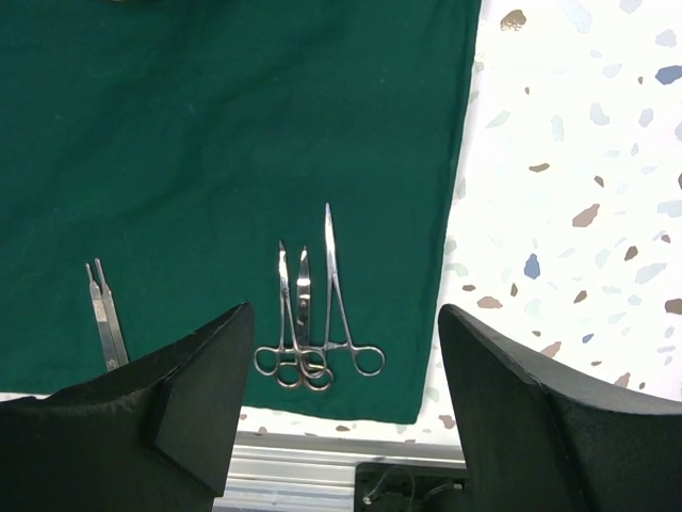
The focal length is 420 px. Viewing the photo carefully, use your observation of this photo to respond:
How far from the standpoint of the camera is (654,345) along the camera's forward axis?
350mm

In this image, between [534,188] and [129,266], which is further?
[129,266]

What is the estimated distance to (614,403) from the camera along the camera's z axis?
6.2cm

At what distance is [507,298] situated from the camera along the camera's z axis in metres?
0.34

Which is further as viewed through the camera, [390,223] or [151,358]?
[390,223]

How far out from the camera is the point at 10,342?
0.38m

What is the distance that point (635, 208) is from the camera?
0.31m

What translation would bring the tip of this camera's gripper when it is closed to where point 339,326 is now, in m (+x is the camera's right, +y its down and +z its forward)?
(-0.007, 0.037, 0.208)

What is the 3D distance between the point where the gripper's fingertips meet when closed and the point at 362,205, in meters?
0.18

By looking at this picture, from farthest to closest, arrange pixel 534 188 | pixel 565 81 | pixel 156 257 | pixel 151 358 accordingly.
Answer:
pixel 156 257 → pixel 534 188 → pixel 565 81 → pixel 151 358

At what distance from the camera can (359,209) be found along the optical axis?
1.038ft

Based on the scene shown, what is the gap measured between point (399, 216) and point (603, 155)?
0.493 ft

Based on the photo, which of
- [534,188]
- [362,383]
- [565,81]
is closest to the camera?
[565,81]

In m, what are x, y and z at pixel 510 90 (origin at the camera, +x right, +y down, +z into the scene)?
(0.109, -0.116, 0.281)

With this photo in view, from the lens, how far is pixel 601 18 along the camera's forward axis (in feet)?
0.86

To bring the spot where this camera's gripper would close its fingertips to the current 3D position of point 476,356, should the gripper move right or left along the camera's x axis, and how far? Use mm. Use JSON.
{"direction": "right", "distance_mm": 33}

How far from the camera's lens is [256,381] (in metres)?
0.38

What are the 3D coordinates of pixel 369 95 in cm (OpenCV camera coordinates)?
(1.3, -11.3, 28.4)

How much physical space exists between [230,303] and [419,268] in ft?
0.52

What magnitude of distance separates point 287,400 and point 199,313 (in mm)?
114

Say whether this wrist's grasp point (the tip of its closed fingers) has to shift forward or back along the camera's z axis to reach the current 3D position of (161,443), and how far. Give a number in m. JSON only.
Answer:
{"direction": "back", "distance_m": 0.073}

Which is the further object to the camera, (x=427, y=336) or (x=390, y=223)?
(x=427, y=336)

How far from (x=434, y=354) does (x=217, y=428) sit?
281mm

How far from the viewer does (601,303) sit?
33.9 cm

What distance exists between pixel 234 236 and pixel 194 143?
7.5cm

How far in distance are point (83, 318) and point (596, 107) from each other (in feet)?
1.45

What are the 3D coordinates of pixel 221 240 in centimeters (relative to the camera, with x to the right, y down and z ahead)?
(-10.2, -1.8, 33.3)
